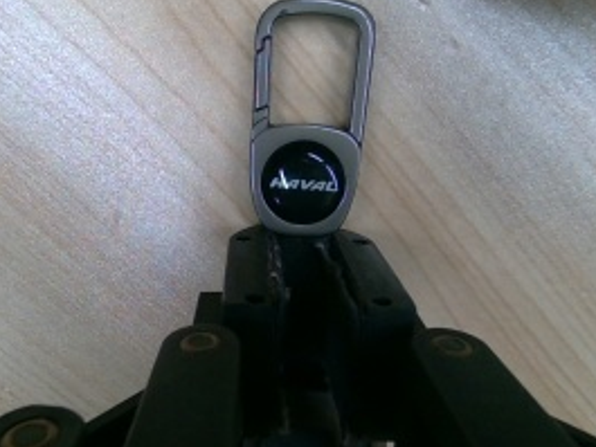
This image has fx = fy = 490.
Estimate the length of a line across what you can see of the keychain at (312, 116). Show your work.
Physical size: about 2.2 cm
Opposite edges: (252, 114), (365, 119)
Size in the image = sqrt((365 - 252)^2 + (119 - 114)^2) = 113 px
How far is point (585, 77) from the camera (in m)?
0.093
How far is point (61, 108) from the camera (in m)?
0.097
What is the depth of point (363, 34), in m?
0.089
